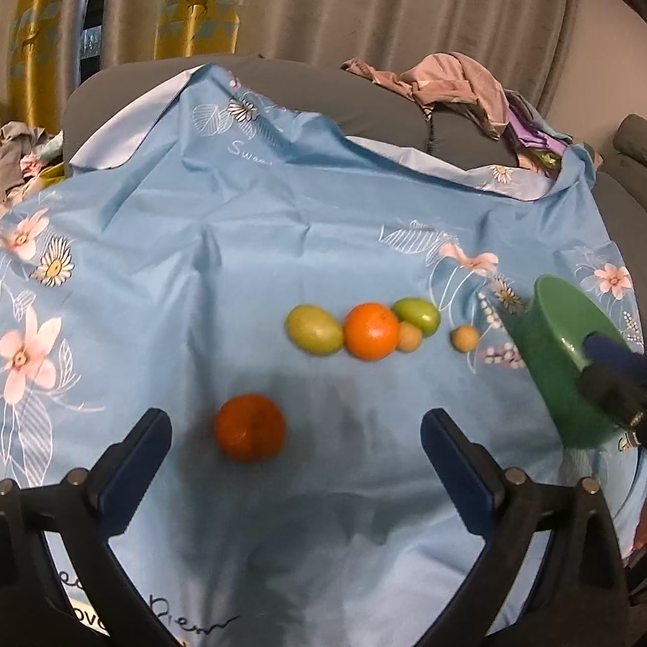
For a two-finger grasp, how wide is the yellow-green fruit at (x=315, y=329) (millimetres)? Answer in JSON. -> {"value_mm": 34}
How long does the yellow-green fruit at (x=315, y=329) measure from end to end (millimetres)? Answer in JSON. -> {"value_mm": 48}
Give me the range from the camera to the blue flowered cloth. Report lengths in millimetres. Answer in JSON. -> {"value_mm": 245}
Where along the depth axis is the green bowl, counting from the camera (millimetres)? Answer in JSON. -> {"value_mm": 187}
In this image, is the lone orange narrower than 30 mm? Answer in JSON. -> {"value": false}
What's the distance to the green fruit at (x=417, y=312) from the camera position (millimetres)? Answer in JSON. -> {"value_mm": 253}
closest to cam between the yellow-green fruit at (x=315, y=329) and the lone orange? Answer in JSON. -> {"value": "lone orange"}
